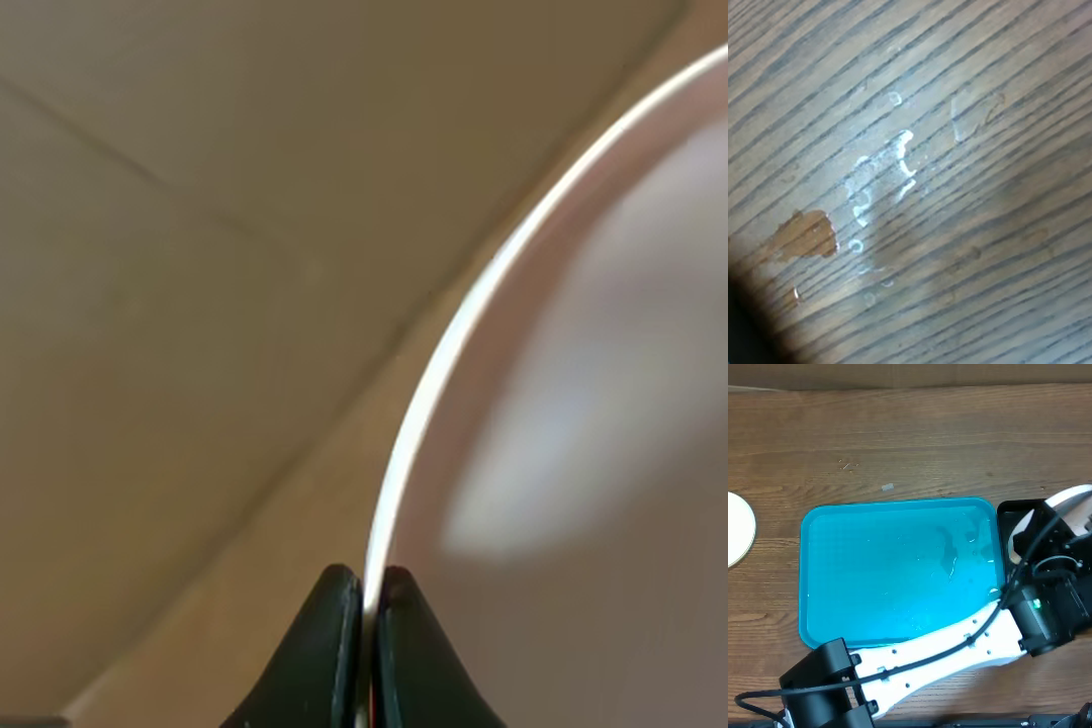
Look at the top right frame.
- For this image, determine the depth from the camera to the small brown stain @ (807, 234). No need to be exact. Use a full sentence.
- From where the picture was taken, the small brown stain @ (807, 234) is about 211 millimetres away.
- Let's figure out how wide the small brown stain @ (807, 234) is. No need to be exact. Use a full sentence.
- Measured across, the small brown stain @ (807, 234) comes to 21 millimetres.
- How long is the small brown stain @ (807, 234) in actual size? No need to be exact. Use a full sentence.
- Based on the photo, the length of the small brown stain @ (807, 234) is estimated at 34 millimetres.
